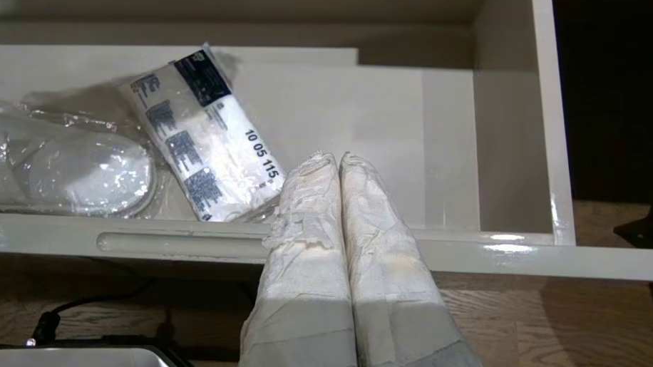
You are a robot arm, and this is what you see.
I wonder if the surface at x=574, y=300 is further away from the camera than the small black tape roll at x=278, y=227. I can't see the small black tape roll here.
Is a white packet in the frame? yes
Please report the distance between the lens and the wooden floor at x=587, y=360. It's about 74.1 cm away.
